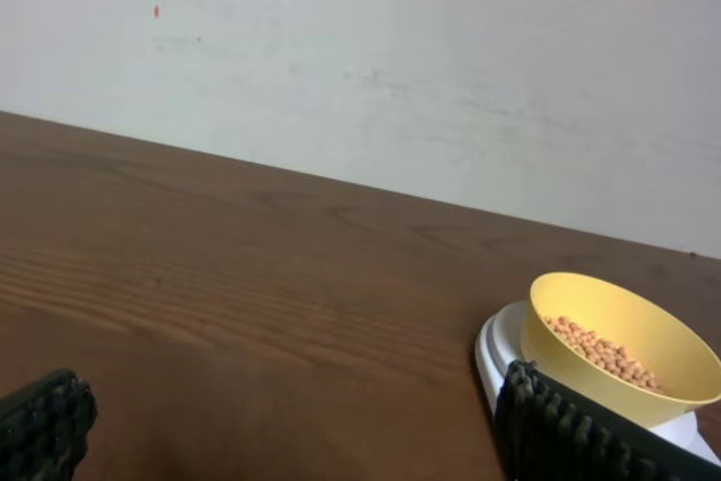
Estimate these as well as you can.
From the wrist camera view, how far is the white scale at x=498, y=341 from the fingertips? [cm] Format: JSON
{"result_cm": 27.8}
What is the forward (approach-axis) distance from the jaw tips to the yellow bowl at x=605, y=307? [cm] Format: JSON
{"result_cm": 21.2}
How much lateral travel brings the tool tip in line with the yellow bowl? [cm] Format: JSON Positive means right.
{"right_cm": 24.2}
